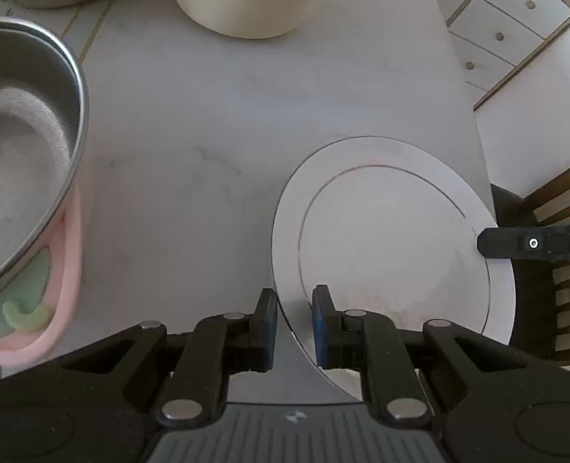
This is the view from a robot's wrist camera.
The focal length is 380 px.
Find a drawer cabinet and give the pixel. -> (508,13)
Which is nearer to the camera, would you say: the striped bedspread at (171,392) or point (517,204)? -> not found
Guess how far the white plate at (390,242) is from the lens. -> 0.191 m
